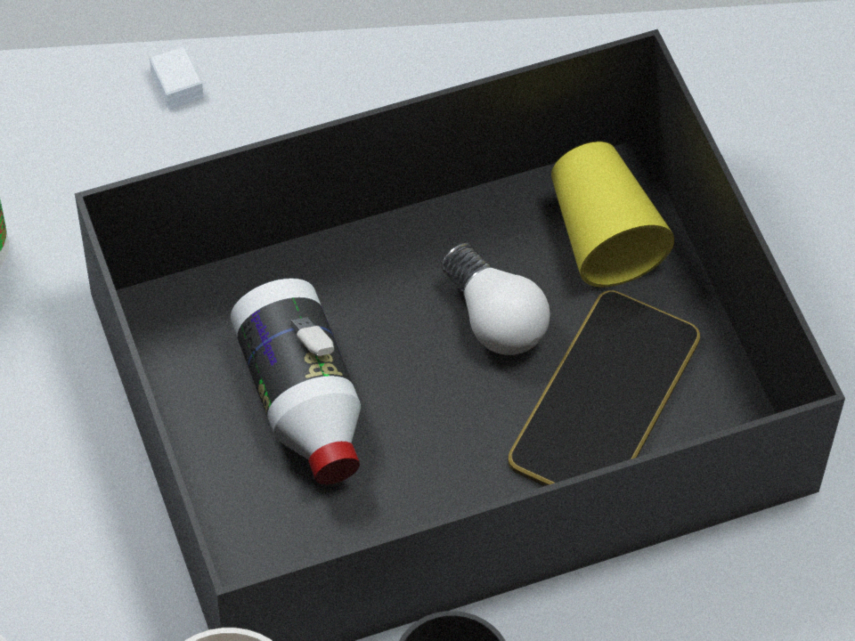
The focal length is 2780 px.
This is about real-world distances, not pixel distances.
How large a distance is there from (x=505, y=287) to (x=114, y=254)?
0.26 metres

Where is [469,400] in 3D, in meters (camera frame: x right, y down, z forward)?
(0.028, 0.052, 1.821)

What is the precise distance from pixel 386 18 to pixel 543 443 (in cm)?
121.5

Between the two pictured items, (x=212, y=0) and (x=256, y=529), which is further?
(x=212, y=0)

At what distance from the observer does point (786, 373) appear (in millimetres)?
1772

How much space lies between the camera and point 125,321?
171.2cm

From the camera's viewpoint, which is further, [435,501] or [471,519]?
[435,501]

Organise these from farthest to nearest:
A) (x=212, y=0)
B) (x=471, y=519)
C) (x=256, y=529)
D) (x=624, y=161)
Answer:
(x=212, y=0) → (x=624, y=161) → (x=256, y=529) → (x=471, y=519)

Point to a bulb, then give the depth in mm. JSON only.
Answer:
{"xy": [498, 303], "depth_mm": 1801}

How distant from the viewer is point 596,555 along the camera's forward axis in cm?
175.3

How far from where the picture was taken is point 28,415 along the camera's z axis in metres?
1.81

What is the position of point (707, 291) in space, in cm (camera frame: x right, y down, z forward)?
(18.8, -1.9, 186.8)

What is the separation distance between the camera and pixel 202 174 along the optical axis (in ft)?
5.86

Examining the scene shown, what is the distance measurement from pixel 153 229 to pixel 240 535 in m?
0.21

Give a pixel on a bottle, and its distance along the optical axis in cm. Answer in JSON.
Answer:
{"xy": [299, 377], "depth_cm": 176.0}

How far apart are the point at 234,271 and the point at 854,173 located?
1.426 ft

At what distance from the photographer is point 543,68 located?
5.980 ft

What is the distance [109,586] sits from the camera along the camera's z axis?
5.739 ft

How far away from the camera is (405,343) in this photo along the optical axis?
1.84 metres
